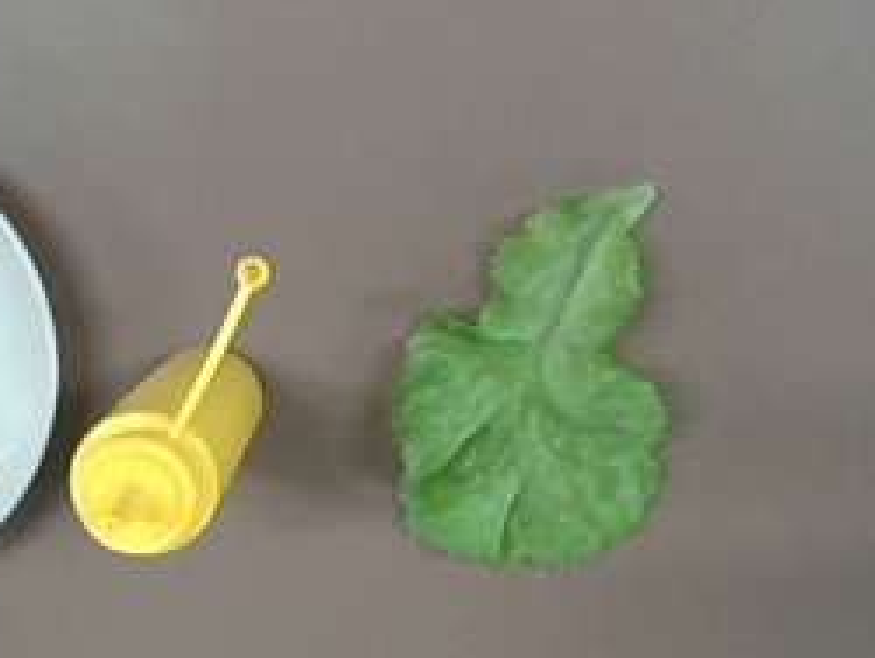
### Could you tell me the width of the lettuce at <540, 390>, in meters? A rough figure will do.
0.10 meters

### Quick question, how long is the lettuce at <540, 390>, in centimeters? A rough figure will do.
14 centimeters

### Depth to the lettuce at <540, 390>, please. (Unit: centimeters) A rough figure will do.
55 centimeters

